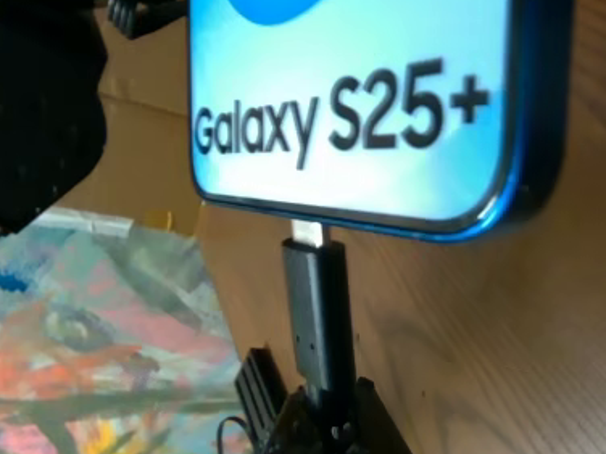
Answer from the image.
**distance camera pixel x=36, y=287
Answer in m. Return JSON.**
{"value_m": 0.907}

**If you measured from the camera, would pixel x=181, y=103 or pixel x=424, y=314 be closer? Return JSON.**
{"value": "pixel x=424, y=314"}

**What distance is pixel x=477, y=182 from the camera at, in m? Return JSON.**
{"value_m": 0.053}

